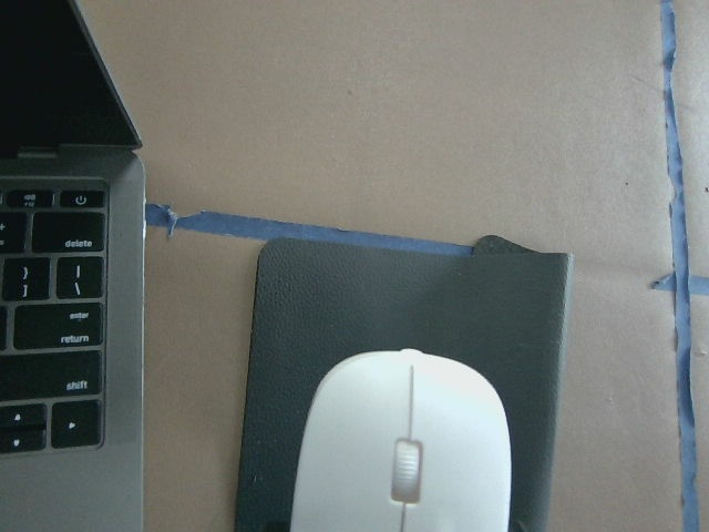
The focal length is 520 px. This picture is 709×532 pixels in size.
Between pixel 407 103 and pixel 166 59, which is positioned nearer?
pixel 166 59

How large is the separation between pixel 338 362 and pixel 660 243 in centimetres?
19.3

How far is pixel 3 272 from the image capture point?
0.656 feet

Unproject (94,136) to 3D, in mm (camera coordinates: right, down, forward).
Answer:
(-103, -53, 205)

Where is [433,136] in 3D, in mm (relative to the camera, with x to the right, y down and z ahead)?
(40, -67, 263)

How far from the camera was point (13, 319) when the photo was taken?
0.20 m

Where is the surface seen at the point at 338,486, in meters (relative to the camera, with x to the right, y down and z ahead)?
(-0.004, 0.055, 0.131)

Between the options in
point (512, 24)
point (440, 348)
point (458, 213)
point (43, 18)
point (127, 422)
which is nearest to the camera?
point (43, 18)

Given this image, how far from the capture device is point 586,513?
24.6 centimetres

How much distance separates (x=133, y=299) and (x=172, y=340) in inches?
0.92

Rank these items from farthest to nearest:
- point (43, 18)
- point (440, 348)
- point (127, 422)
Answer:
point (440, 348) → point (127, 422) → point (43, 18)

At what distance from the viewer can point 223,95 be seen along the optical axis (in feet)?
0.79

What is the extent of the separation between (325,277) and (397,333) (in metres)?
0.04

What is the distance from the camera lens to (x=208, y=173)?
23.3 cm

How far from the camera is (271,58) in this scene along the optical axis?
0.25m

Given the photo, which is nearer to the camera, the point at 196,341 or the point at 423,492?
the point at 423,492

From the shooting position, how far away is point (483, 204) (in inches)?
10.35

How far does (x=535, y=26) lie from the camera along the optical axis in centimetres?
29.1

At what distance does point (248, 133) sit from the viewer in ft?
0.79

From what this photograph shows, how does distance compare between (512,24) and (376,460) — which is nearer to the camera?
(376,460)

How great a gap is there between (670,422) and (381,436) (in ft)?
0.69

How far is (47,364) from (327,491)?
5.17 inches

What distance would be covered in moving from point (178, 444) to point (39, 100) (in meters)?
0.14
